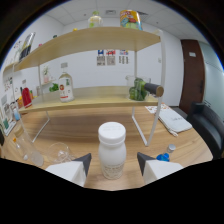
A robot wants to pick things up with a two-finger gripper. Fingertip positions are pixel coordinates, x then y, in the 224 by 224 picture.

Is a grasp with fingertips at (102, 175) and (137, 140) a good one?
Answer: No

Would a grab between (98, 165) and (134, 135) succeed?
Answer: Yes

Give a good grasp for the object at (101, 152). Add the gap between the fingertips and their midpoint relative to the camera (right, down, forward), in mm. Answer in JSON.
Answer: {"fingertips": [[92, 145], [132, 145]], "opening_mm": 61, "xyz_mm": [0, 50, 124]}

